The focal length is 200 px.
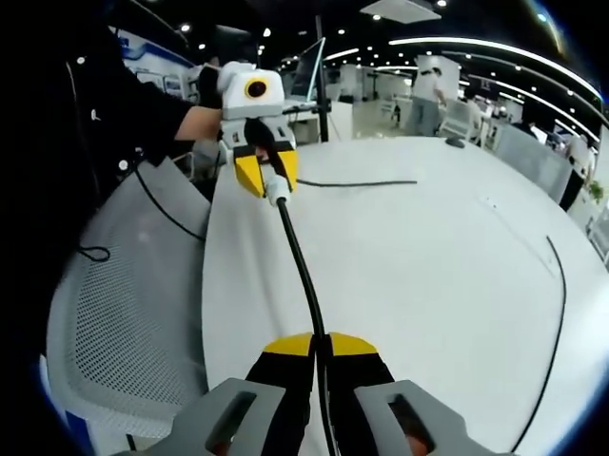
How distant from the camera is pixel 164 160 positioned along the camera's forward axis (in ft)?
0.995

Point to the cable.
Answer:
[302,267]

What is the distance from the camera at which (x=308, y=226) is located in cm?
31.5

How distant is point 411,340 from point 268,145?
0.267 meters

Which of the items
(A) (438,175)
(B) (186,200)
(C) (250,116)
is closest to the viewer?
(C) (250,116)

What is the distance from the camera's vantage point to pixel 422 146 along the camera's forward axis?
61.1cm

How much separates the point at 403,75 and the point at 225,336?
19.399 ft

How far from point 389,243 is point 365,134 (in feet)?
11.755

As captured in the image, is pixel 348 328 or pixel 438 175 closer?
pixel 348 328

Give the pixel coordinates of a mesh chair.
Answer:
[125,314]

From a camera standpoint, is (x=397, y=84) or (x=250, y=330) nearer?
(x=250, y=330)

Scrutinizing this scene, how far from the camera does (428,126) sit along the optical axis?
2.654m

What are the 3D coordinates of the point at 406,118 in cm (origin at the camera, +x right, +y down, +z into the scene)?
(181.0, -222.9, 305.1)

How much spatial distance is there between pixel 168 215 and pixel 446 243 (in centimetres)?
43.9

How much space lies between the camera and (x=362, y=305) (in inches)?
8.14

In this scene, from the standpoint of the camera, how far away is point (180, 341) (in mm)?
178

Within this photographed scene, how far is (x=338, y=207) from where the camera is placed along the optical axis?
0.347 metres

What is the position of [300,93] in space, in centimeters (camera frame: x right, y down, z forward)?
(-4.1, -51.8, 60.3)

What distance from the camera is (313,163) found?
507 millimetres

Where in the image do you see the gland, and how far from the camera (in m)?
(277,195), 0.180 m
